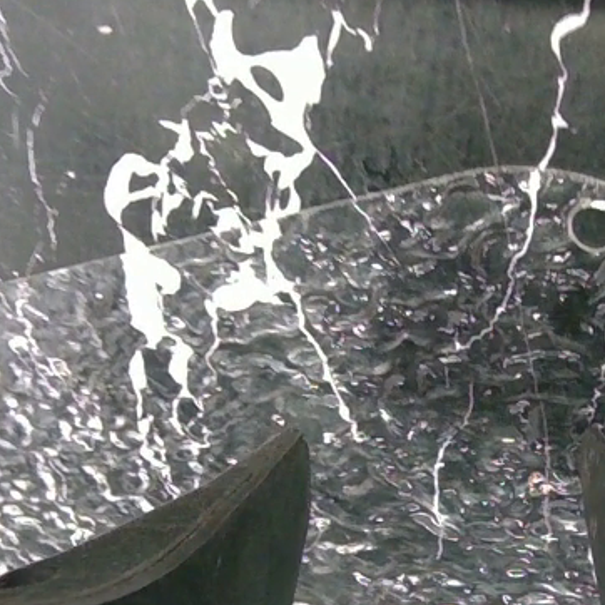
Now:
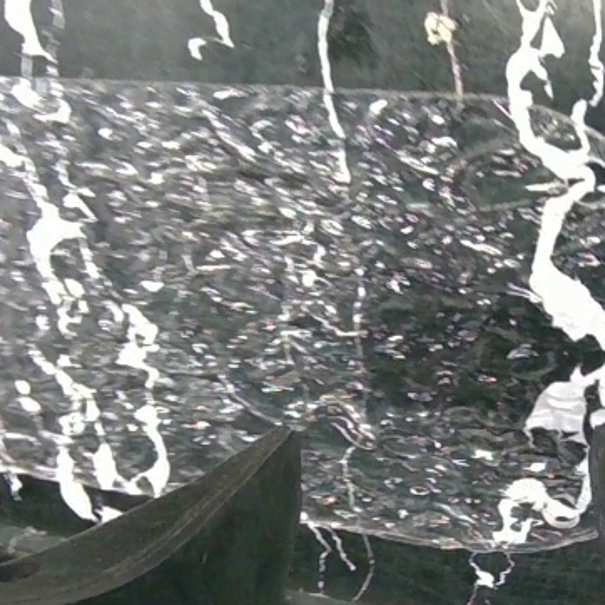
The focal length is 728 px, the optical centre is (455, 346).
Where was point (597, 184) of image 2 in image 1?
out of view
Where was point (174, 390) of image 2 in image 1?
out of view
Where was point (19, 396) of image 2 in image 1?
hidden
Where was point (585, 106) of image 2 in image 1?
out of view
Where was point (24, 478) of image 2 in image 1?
out of view
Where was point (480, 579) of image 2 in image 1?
out of view
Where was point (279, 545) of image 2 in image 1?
on the gripper
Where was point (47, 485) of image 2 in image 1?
out of view
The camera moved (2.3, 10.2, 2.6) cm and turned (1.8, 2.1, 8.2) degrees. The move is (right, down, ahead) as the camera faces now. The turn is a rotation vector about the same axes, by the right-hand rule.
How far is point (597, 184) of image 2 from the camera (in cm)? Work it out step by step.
Same point in image 1: out of view, so can't triangulate
Depth by eye: about 15.5 cm
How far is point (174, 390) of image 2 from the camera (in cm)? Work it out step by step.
Same point in image 1: out of view, so can't triangulate
Depth by eye: about 20.3 cm
